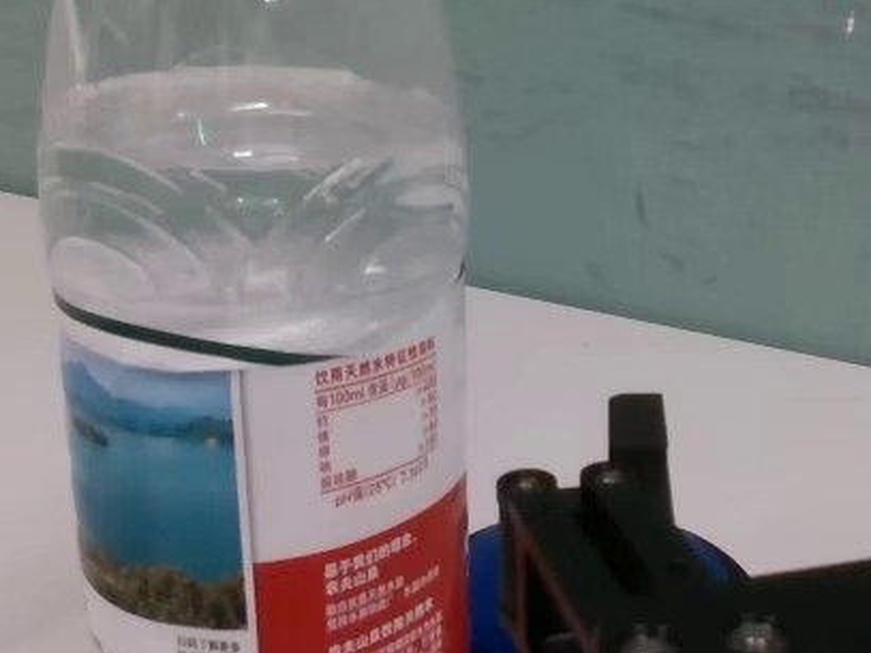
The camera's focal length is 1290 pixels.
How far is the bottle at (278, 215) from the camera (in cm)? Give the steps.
Real span ≈ 6.1 cm
Edge pixels: (42, 218), (465, 214)
Span in pixels = √((465 - 42)² + (218 - 214)²) = 423 px
Depth = focal length × real span / span in pixels = 1290 × 6.1 / 423 = 18.6 cm
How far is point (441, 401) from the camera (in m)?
0.205
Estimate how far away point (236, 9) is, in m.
0.176
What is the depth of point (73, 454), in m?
0.197
